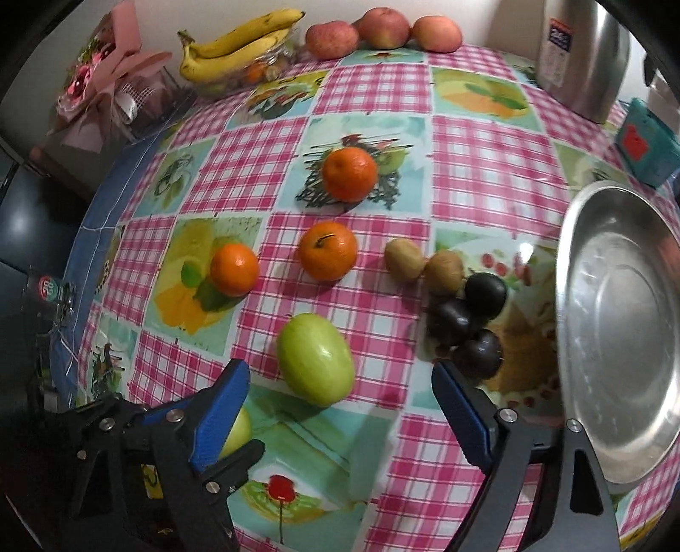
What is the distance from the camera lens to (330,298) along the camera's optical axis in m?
0.17

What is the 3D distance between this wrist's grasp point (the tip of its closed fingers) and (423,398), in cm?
5.4

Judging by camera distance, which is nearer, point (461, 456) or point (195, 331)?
point (461, 456)

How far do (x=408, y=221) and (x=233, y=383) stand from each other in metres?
0.14

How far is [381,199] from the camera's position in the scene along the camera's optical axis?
0.18 metres

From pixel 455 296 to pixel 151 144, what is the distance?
54.1cm

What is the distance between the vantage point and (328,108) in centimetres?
22.3

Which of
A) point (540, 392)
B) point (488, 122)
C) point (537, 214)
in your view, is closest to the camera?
point (540, 392)

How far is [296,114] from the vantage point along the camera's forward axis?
0.23 m

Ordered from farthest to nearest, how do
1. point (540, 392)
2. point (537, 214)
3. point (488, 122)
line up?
1. point (488, 122)
2. point (537, 214)
3. point (540, 392)

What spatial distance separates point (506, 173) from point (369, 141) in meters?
0.12

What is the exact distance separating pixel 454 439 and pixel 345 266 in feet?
0.40

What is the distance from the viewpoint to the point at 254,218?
201 mm

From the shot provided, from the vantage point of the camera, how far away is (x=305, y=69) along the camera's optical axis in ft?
0.90

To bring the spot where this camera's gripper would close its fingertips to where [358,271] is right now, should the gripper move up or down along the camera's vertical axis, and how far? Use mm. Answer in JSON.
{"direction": "up", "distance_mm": 50}

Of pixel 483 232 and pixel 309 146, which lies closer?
pixel 483 232

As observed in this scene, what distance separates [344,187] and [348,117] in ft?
0.37

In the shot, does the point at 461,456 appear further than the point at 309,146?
No

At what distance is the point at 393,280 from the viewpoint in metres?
0.16

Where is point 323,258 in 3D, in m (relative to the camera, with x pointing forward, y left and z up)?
(0.145, 0.009, 0.019)

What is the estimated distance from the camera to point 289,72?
28.1 centimetres

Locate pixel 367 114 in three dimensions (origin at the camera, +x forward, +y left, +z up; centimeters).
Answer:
(20.8, -2.8, 17.1)

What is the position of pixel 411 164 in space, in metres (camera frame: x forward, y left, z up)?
(0.180, -0.057, 0.099)

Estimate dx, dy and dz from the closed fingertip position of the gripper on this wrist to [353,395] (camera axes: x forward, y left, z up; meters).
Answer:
(0.016, -0.007, -0.025)

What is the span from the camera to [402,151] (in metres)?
0.19

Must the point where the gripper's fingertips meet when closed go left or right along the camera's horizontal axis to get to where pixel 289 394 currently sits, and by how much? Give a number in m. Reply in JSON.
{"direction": "left", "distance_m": 0.032}

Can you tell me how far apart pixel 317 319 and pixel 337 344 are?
0.02 m
